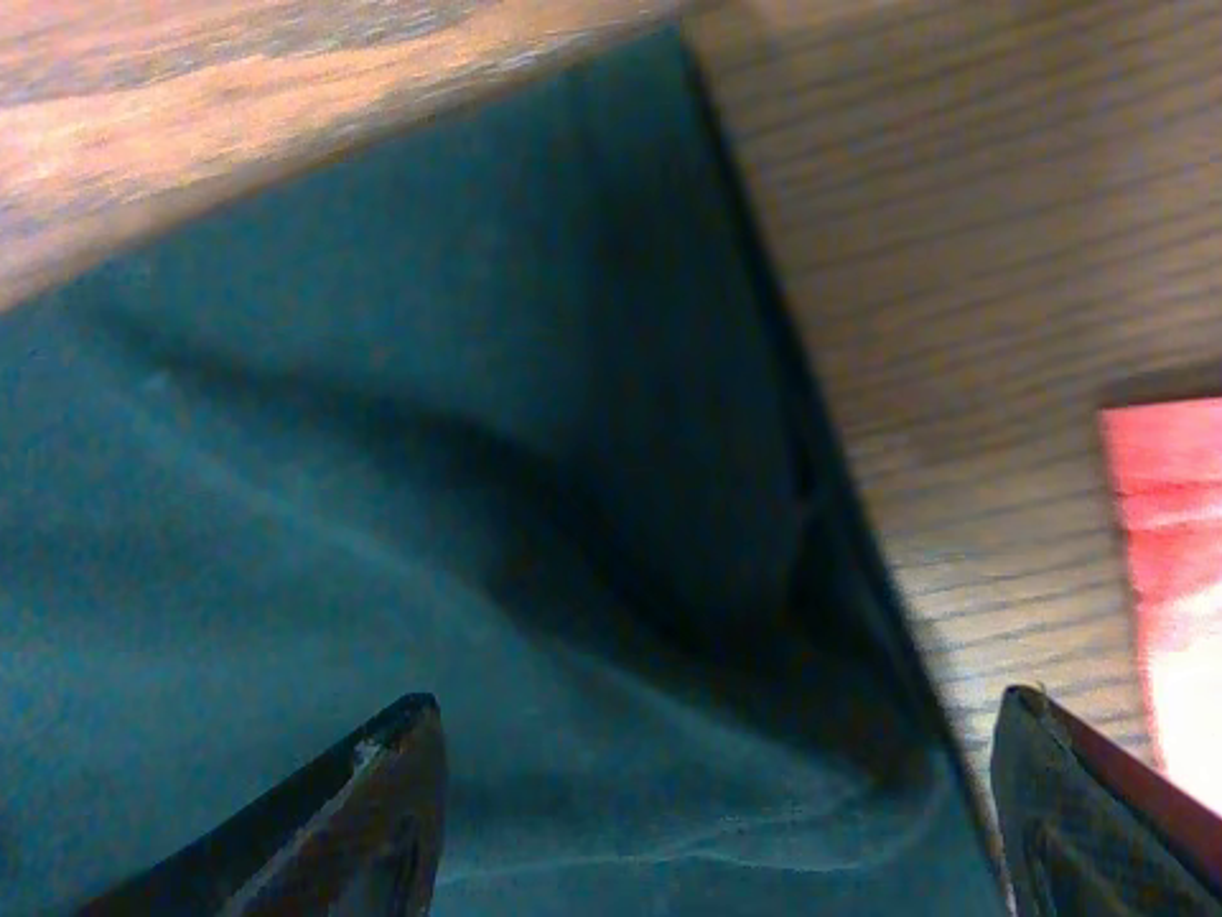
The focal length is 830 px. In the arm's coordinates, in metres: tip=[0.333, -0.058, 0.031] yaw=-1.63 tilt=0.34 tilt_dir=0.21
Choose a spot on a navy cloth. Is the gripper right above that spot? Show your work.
Navy cloth: at (395, 447)
Where the gripper would land: (737, 636)
Gap right in the picture ≈ -0.058 m
Gap up in the picture ≈ 0.032 m
Picture right, in the arm's axes = (cos(yaw), sin(yaw)) = (cos(-1.63), sin(-1.63)) = (-0.059, -0.998)
Picture up, in the arm's axes = (-sin(yaw), cos(yaw)) = (0.998, -0.059)
Move = gap right × picture right + gap up × picture up = -0.058 × (-0.059, -0.998) + 0.032 × (0.998, -0.059) = (0.035, 0.056) m
Target = tip + move = (0.333, -0.058) + (0.035, 0.056) = (0.368, -0.002) m
Length of the move = √(0.035² + 0.056²) = 0.066 m
Lined up (within 0.02 m)? 0.066 ≥ 0.02, so no
